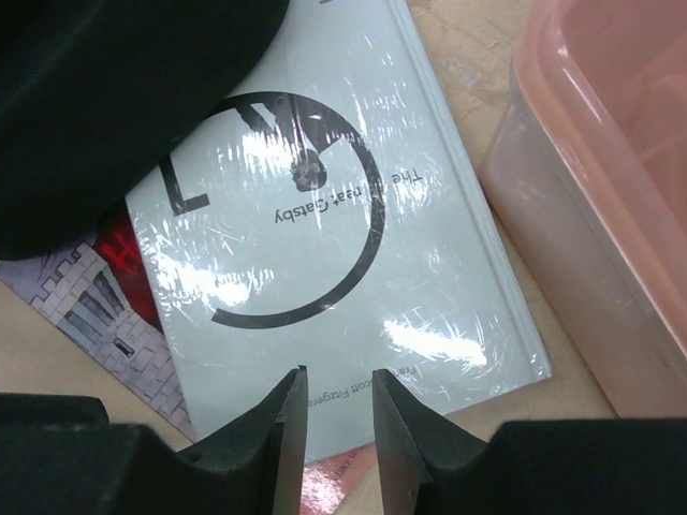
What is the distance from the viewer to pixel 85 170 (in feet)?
0.59

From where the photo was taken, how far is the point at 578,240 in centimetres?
15.6

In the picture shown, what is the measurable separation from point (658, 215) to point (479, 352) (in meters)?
0.10

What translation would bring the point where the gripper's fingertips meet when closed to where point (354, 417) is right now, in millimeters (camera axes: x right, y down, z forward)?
(6, 28, 46)

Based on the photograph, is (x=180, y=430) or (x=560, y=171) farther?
(x=180, y=430)

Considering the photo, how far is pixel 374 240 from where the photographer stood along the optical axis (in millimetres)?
201

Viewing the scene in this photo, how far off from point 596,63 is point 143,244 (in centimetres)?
18.0

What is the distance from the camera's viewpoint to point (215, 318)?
0.20 meters

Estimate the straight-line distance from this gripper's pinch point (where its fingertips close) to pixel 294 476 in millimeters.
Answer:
45

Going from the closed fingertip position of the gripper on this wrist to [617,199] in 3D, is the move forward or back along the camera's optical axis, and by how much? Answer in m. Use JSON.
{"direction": "back", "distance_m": 0.031}

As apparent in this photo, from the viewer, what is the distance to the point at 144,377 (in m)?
0.22

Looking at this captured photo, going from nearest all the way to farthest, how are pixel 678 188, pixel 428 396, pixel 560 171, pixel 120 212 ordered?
pixel 678 188 < pixel 560 171 < pixel 428 396 < pixel 120 212

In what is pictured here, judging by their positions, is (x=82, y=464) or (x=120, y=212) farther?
(x=120, y=212)

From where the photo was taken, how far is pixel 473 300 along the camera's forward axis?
0.20 metres

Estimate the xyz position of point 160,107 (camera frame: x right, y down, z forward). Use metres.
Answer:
(-0.073, -0.060, 0.186)

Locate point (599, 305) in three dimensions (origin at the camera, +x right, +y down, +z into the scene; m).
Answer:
(0.092, 0.017, 0.166)

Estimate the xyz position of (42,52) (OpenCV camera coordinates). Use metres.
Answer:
(-0.094, -0.064, 0.145)

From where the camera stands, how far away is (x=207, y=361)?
19.6cm

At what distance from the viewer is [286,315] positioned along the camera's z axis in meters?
0.20

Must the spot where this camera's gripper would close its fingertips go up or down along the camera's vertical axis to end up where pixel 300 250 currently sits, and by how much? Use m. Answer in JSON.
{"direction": "up", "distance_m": 0.041}

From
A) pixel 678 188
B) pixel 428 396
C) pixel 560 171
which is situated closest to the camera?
pixel 678 188

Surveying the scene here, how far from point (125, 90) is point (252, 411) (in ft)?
0.43

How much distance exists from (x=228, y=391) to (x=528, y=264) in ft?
0.48

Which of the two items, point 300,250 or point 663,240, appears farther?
point 300,250

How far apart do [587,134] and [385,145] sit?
103mm

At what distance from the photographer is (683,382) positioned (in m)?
0.13

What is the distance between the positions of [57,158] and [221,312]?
0.09 m
